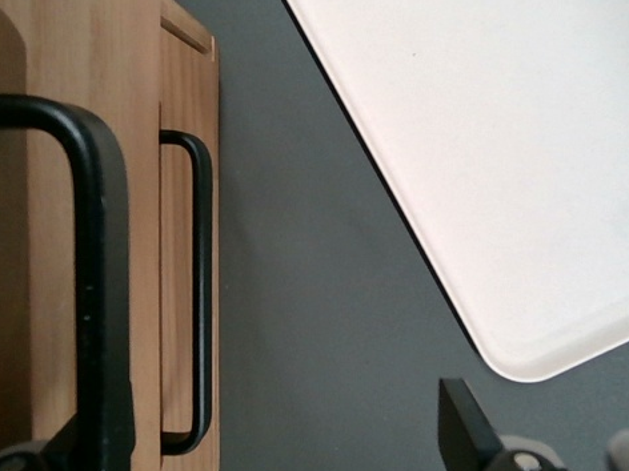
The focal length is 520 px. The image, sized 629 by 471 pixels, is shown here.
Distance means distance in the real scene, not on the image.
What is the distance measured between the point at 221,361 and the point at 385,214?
169 millimetres

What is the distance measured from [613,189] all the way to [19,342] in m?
0.362

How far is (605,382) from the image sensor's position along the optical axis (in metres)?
0.370

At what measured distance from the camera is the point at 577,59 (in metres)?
0.344

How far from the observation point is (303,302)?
1.274 ft

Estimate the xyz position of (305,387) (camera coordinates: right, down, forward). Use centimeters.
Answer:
(-0.7, 11.6, 39.7)

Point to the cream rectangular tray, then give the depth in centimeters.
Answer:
(521,131), 35.4 centimeters

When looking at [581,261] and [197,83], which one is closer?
[197,83]

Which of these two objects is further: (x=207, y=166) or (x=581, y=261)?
(x=581, y=261)

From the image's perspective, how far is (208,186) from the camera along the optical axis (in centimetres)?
25.6

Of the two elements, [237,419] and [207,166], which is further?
[237,419]

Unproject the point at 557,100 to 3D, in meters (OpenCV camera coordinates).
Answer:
(0.168, -0.093, 0.349)

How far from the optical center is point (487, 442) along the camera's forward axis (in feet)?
0.354

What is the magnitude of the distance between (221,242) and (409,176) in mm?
148

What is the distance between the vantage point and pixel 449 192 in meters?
0.364

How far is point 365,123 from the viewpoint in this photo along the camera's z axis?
364 mm

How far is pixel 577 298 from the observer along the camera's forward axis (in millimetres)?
364
